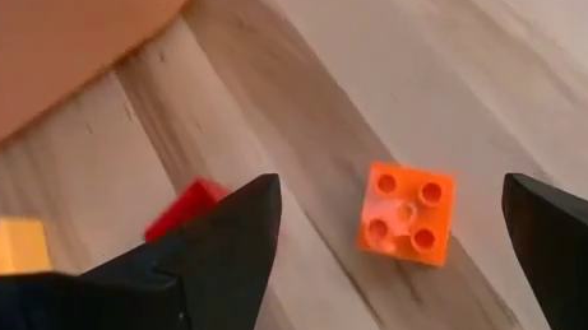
[request] If a tool must reach the small yellow block at (1, 250) from the side not facing the small orange block at (404, 228), is that right or left, from the camera's view?
[reply] left
[request] If this image had been mistakenly mirrored left-to-right, on which side of the small orange block at (404, 228) would the small yellow block at (1, 250) appear, right or left?
[reply] right
